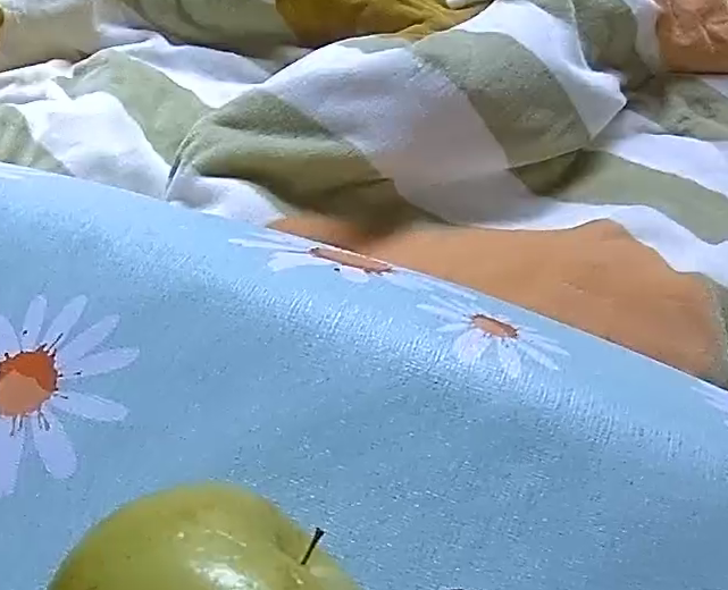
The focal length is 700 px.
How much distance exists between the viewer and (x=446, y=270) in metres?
0.359

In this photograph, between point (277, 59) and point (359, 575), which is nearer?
point (359, 575)

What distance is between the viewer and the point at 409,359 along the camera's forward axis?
156 mm

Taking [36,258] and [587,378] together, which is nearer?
[587,378]

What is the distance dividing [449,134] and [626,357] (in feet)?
0.805

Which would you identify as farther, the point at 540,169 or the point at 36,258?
the point at 540,169

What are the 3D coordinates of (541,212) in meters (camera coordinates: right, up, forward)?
(0.113, 0.054, 0.432)

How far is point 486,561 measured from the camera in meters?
0.128

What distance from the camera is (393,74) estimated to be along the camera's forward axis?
1.268 feet

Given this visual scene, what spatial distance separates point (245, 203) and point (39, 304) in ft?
0.652

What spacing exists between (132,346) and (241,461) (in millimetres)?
41

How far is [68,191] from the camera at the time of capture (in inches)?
8.30

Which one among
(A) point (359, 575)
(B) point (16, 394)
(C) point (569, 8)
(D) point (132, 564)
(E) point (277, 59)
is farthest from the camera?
(E) point (277, 59)

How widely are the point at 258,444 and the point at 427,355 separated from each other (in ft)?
0.140

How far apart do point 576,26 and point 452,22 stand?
3.70 inches

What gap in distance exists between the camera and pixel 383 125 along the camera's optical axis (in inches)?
15.09

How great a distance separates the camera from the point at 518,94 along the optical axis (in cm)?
41.4

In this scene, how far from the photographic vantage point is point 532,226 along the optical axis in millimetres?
419

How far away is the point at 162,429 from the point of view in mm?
146

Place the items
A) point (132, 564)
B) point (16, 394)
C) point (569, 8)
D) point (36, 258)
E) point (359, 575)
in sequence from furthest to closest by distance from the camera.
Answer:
1. point (569, 8)
2. point (36, 258)
3. point (16, 394)
4. point (359, 575)
5. point (132, 564)

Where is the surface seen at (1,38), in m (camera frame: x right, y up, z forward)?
(-0.319, 0.257, 0.562)

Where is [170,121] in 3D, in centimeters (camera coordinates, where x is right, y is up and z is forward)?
(-13.2, 12.7, 47.7)

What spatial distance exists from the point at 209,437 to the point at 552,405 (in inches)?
2.96
